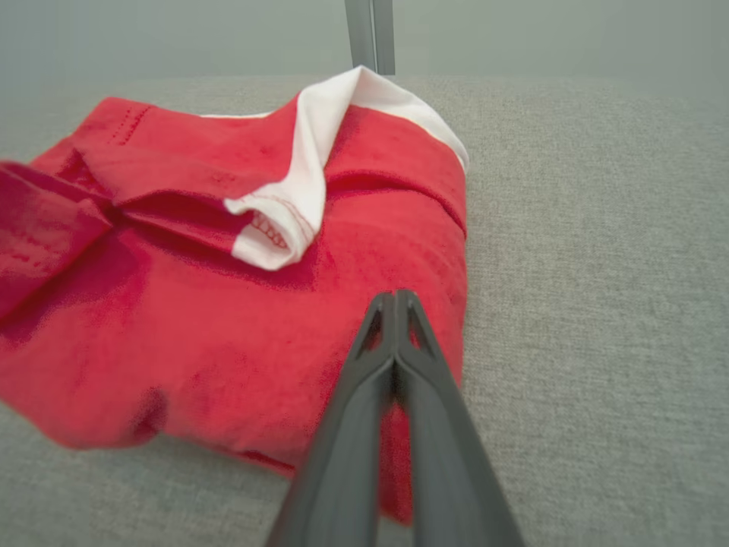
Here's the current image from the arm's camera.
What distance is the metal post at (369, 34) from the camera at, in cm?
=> Around 60.2 cm.
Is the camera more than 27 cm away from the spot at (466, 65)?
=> Yes.
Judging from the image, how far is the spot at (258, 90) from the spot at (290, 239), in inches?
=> roughly 10.6 in
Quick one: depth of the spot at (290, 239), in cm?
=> The spot at (290, 239) sits about 10.6 cm away.
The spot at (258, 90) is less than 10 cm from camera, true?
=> No.
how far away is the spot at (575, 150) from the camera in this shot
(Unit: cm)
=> Roughly 20.7 cm.
